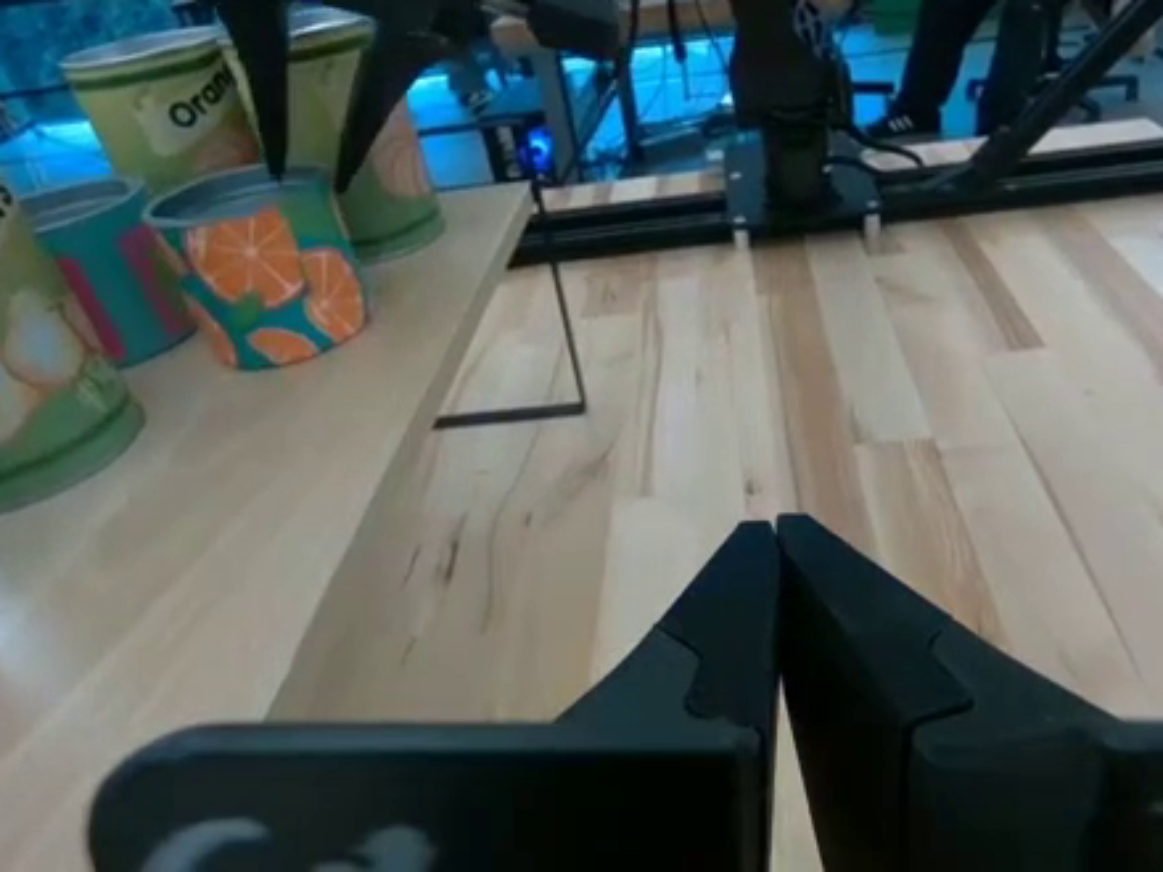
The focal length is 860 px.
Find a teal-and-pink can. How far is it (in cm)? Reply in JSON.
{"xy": [101, 265], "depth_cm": 31.3}
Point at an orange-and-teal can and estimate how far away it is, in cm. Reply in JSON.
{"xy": [270, 289], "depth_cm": 30.1}
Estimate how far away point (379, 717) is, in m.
0.361
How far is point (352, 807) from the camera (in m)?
0.036
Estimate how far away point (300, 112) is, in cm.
34.7
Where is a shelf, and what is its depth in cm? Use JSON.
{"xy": [326, 424], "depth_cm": 27.6}
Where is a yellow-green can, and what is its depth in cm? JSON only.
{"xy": [170, 93], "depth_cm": 35.5}
